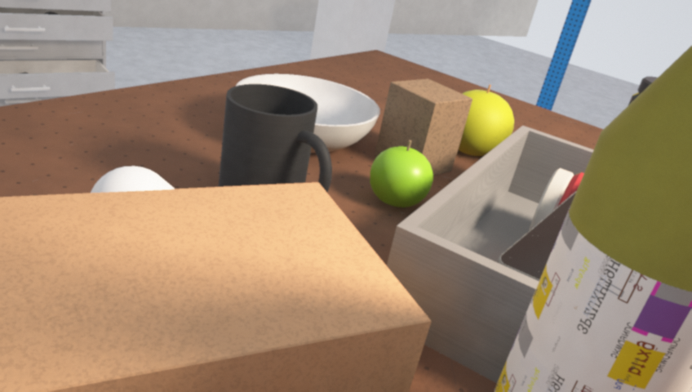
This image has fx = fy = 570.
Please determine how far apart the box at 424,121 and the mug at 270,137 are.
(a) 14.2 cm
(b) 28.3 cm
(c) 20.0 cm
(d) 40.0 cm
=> (c) 20.0 cm
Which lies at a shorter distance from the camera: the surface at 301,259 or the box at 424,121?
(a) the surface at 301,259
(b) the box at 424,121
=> (a) the surface at 301,259
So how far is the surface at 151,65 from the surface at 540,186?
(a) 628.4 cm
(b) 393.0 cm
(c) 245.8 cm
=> (c) 245.8 cm
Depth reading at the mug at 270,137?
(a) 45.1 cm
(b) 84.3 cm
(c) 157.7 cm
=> (a) 45.1 cm
